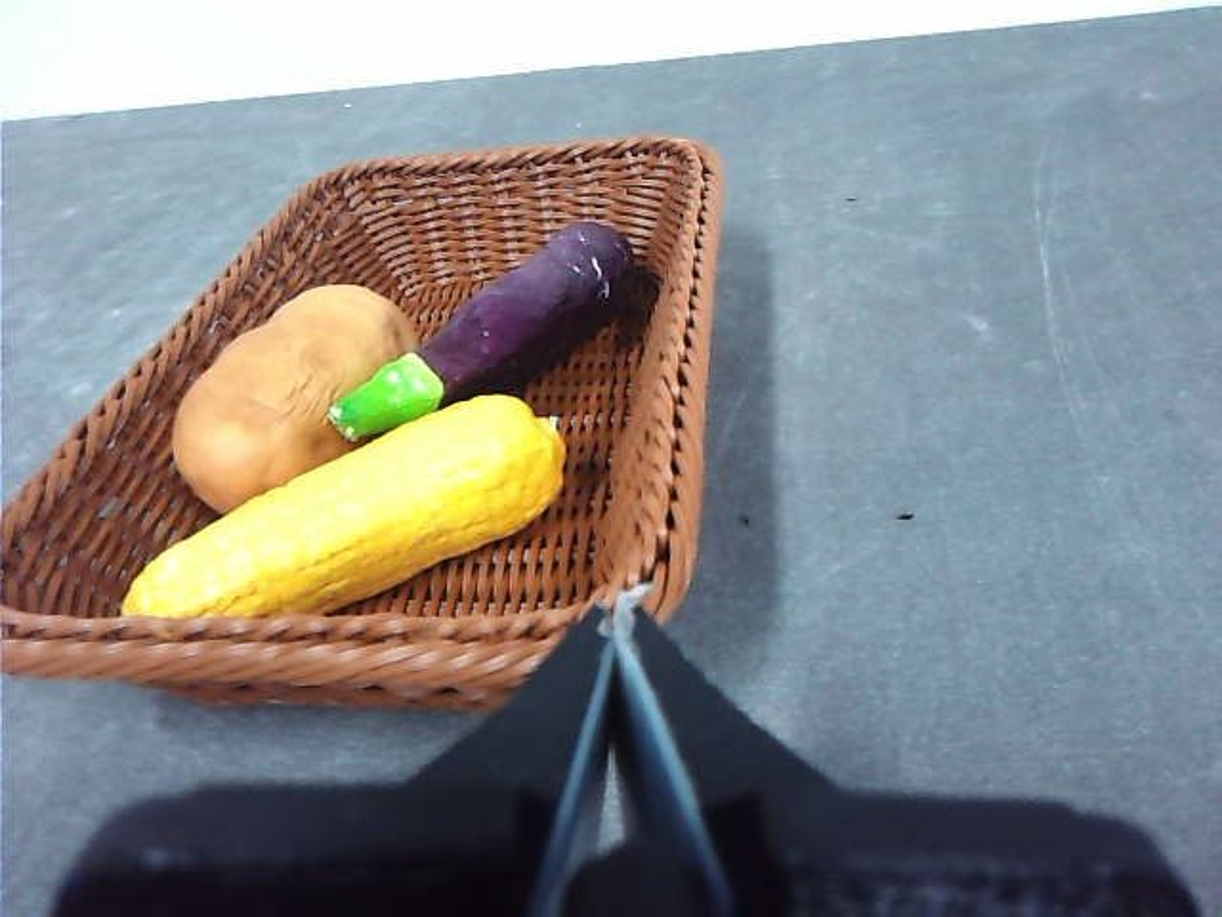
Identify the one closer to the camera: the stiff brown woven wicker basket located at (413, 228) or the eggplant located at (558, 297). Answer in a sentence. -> Of the two, the stiff brown woven wicker basket located at (413, 228) and the eggplant located at (558, 297), the one nearest the camera is the eggplant.
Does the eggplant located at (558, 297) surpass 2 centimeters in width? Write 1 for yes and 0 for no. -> 1
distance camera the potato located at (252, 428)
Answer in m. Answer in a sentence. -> Along the camera's viewing axis, the potato located at (252, 428) is 0.26 meters out.
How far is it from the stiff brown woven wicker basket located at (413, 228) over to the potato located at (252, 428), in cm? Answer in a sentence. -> The stiff brown woven wicker basket located at (413, 228) and the potato located at (252, 428) are 18 centimeters apart.
